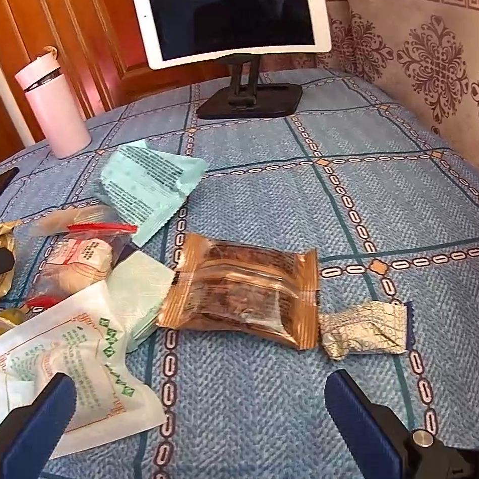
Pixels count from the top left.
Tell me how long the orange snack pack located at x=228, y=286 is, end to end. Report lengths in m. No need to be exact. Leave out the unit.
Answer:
0.08
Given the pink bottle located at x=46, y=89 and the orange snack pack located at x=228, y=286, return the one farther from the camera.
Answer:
pink bottle
